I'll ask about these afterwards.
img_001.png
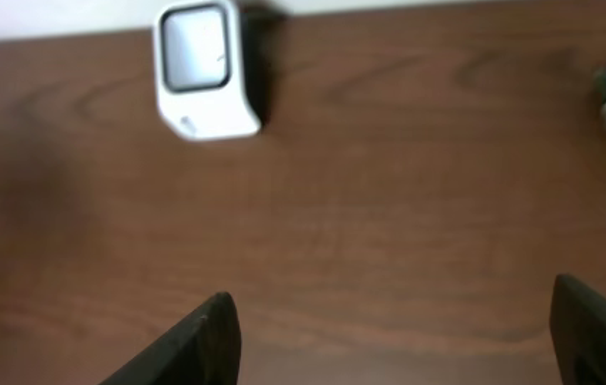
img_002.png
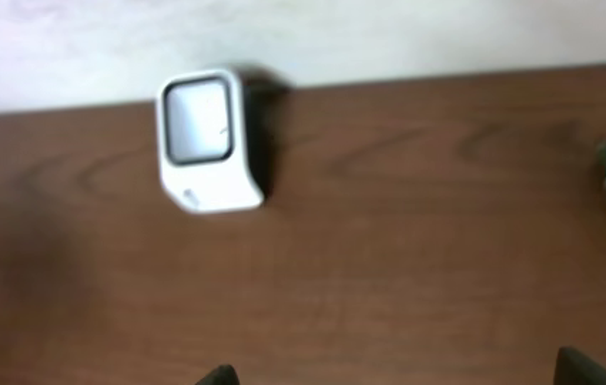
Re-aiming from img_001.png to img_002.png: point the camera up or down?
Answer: up
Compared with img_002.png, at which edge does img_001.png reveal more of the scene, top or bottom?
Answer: bottom
